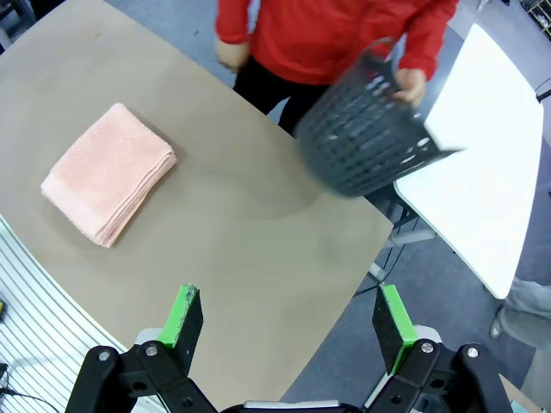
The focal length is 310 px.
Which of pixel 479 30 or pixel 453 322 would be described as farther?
pixel 453 322

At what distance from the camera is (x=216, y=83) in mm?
712

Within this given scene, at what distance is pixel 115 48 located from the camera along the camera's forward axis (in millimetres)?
666

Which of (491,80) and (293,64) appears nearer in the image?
(293,64)

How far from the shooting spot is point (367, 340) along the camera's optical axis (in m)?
1.60

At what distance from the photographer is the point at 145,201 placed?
0.62 m

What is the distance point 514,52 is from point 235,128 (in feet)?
10.82

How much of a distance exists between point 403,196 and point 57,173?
0.83 m

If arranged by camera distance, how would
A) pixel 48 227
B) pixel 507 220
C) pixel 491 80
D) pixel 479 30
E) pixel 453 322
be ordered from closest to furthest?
pixel 48 227 → pixel 507 220 → pixel 491 80 → pixel 479 30 → pixel 453 322

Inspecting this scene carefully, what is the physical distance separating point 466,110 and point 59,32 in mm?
1360

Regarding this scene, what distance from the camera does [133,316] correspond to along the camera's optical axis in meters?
0.56

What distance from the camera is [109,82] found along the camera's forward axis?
0.65 meters

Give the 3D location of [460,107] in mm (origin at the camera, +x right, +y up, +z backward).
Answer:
(654, 373, -931)

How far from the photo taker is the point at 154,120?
0.66m

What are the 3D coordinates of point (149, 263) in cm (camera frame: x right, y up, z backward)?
(-25.9, -10.4, -59.5)

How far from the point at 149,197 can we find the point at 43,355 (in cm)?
54.8

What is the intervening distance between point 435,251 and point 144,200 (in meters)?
1.78

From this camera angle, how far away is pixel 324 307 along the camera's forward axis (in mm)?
665

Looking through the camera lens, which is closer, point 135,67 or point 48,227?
point 48,227

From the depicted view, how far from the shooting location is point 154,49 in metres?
0.69

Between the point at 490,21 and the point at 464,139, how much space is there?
100.07 inches

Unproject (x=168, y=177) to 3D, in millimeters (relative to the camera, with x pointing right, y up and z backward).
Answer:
(-232, 75, -639)

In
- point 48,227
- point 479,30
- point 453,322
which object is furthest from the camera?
point 453,322
